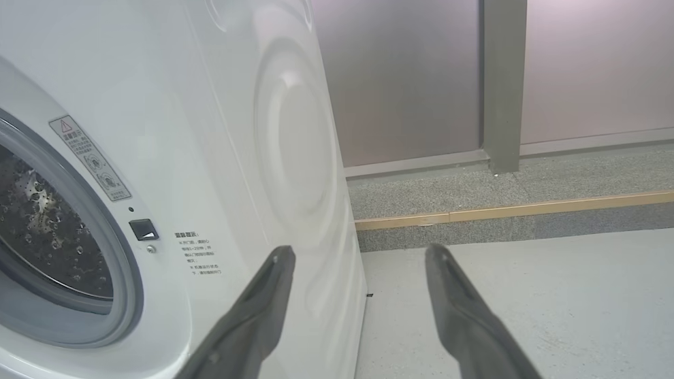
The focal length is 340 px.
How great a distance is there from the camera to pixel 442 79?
1159 mm

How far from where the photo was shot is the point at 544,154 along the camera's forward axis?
1104mm

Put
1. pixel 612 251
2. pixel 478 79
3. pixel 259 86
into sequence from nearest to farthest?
pixel 259 86
pixel 612 251
pixel 478 79

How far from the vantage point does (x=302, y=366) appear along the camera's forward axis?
40.4 cm

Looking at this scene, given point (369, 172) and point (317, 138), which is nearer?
point (317, 138)

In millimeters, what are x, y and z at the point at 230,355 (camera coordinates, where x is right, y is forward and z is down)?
(-23, 72, 36)

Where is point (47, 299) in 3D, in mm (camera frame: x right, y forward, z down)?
(-423, 498, 161)

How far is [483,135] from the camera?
121.0cm

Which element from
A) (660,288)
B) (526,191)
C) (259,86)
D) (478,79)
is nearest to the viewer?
(259,86)

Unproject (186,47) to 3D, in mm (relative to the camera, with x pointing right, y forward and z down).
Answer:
(-111, 258, -104)

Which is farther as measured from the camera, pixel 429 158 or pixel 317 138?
pixel 429 158

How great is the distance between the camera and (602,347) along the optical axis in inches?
23.09

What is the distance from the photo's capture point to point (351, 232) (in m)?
0.764

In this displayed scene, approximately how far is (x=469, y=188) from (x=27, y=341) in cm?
106.4

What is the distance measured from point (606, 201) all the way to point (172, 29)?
105.1 centimetres

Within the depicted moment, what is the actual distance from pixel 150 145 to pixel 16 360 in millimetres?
482

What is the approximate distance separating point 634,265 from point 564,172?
0.359 meters

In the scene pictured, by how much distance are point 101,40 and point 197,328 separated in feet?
0.904

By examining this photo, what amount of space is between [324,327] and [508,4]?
971 mm

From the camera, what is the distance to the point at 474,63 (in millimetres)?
1125

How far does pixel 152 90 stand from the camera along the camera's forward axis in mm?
249

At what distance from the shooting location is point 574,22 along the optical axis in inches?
38.82

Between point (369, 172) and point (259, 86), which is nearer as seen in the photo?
point (259, 86)
